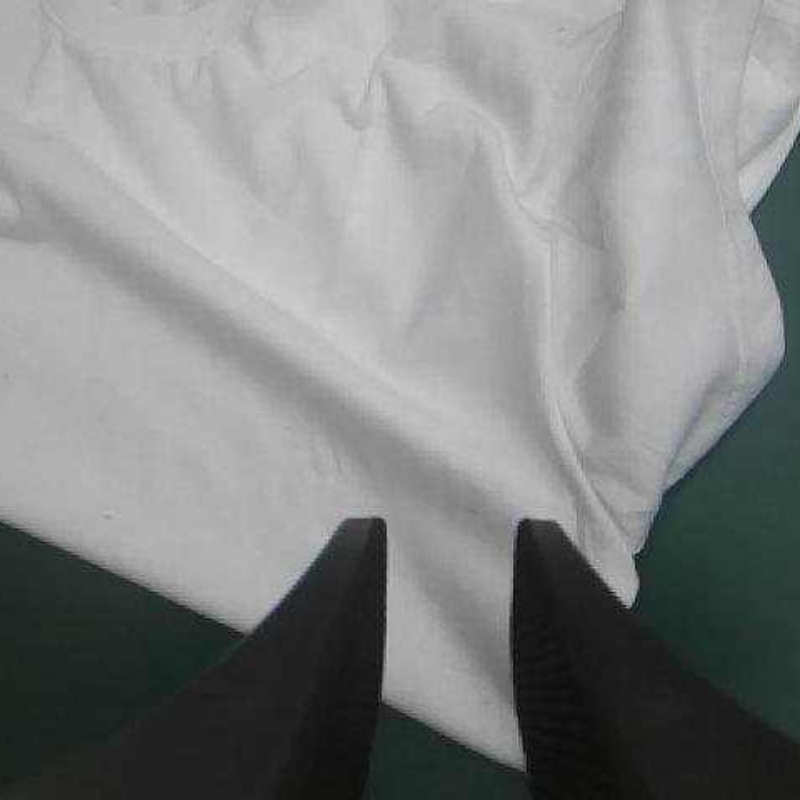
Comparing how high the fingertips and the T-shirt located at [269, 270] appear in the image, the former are lower.
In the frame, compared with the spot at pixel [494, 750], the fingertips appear higher.
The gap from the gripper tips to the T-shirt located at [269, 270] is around 22 cm.
